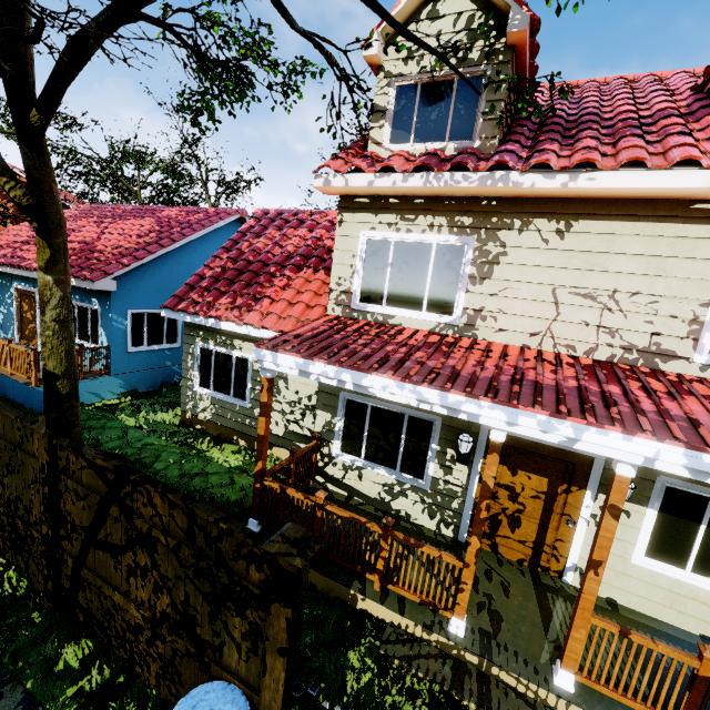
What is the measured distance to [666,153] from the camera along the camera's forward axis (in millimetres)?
4348

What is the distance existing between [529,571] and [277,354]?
5.27 meters

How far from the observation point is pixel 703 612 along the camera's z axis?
487 cm

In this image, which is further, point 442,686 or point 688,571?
point 688,571

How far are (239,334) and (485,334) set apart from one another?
19.9ft

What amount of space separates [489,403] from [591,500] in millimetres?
3020

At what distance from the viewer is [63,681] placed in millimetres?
3854

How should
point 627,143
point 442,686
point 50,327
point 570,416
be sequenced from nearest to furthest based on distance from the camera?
1. point 570,416
2. point 442,686
3. point 627,143
4. point 50,327

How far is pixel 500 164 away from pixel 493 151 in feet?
18.6

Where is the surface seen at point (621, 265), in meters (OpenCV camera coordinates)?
(3.63, -1.21, 4.83)

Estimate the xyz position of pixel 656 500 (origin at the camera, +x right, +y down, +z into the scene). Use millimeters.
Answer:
(4202, 2035, 4953)

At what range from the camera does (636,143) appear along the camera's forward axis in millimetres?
4477

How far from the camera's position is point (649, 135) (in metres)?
4.91

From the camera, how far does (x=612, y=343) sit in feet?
16.3

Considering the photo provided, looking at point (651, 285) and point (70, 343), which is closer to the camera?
point (651, 285)

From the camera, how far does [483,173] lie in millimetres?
4988

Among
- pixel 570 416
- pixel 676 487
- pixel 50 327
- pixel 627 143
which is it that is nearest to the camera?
pixel 570 416

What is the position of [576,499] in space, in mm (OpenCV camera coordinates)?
(3368, 2203, 5402)

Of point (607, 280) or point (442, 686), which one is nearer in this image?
point (442, 686)

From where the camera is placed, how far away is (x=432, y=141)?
18.8 feet

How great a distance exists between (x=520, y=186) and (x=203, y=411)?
913 centimetres

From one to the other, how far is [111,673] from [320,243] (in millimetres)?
9064

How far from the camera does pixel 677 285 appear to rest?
461 cm
